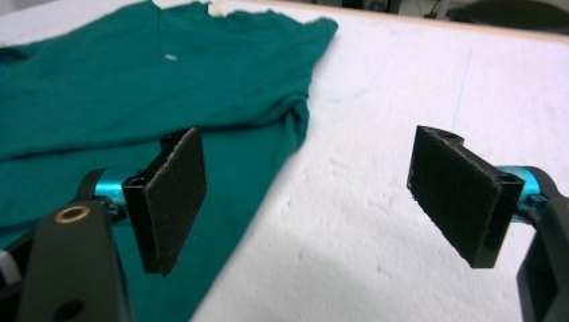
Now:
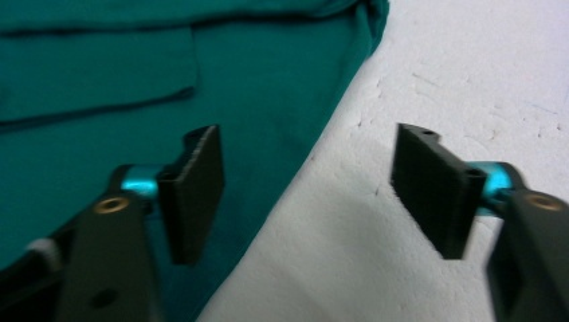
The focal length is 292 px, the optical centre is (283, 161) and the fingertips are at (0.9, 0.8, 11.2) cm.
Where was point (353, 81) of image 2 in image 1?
[285, 170]
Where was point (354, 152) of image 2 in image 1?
[284, 225]
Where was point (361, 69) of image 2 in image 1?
[288, 160]
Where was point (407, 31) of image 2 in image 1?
[327, 128]
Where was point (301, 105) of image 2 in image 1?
[242, 193]
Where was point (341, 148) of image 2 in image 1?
[273, 223]
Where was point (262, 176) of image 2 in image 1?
[210, 252]
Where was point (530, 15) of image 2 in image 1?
[417, 109]
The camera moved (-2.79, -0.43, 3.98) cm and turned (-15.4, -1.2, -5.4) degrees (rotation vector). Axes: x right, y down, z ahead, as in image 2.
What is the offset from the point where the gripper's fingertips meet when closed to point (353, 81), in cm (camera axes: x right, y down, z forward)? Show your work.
Same point in image 1: (285, 170)
Lens distortion: small
With the camera's turn undone = (285, 170) rotated by (15.4, 1.2, 5.4) degrees = (294, 91)
Shift in x = 294 − 353 = -59 px
Pixels from centre = 294 − 283 = 11 px
Depth = (focal length × move right − pixels from centre × move ahead) / shift = (292 × (-2.79) − 11 × 3.98) / (-59) = (-814.68 − 43.78) / (-59) = -858.46 / (-59) = 14.6 cm
Right of the camera = (x − centre x) × depth / focal length = (353 − 283) × 14.6 / 292 = 3.5 cm
Down from the camera = (y − centre y) × depth / focal length = (81 − 161) × 14.6 / 292 = -4.0 cm
From the fingertips = (right, down, depth) − fingertips = (3.5, -4.0, 14.6) − (0.9, 0.8, 11.2) = (2.6, -4.8, 3.4) cm
Would the fingertips close on that exact spot? no
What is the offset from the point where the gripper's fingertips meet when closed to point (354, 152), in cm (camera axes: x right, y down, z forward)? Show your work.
Same point in image 1: (284, 225)
Lens distortion: small
With the camera's turn undone = (284, 225) rotated by (15.4, 1.2, 5.4) degrees = (288, 146)
Shift in x = 288 − 354 = -66 px
Pixels from centre = 288 − 283 = 5 px
Depth = (focal length × move right − pixels from centre × move ahead) / shift = (292 × (-2.79) − 5 × 3.98) / (-66) = (-814.68 − 19.9) / (-66) = -834.58 / (-66) = 12.6 cm
Right of the camera = (x − centre x) × depth / focal length = (354 − 283) × 12.6 / 292 = 3.1 cm
Down from the camera = (y − centre y) × depth / focal length = (152 − 161) × 12.6 / 292 = -0.4 cm
From the fingertips = (right, down, depth) − fingertips = (3.1, -0.4, 12.6) − (0.9, 0.8, 11.2) = (2.2, -1.2, 1.4) cm
Would the fingertips close on that exact spot? no
